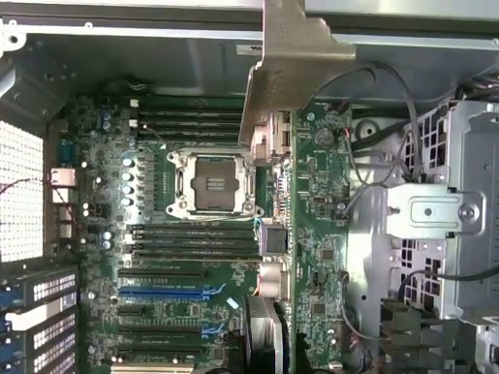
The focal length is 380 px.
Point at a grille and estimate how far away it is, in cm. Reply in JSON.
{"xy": [16, 213], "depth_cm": 31.9}
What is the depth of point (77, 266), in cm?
40.2
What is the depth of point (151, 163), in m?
0.401
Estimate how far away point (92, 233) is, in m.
0.402
